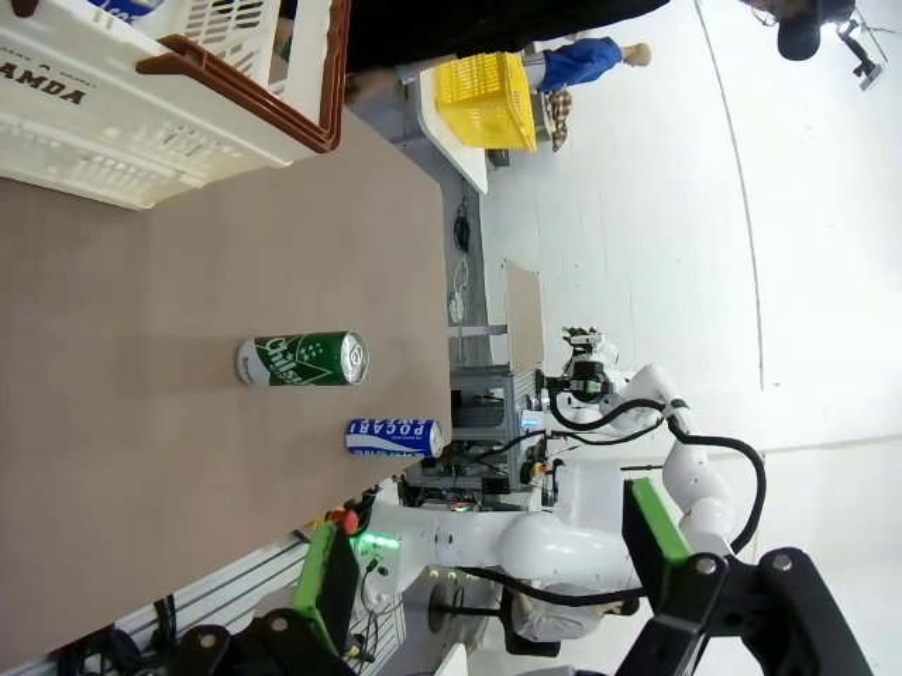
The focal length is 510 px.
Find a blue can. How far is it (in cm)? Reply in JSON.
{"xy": [368, 437], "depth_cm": 69.7}
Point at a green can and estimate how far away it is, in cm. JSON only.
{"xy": [333, 358], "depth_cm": 46.0}
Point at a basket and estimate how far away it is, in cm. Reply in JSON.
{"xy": [484, 104], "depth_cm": 111.2}
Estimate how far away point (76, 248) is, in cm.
31.6
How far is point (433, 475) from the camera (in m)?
3.051
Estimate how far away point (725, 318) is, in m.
3.953
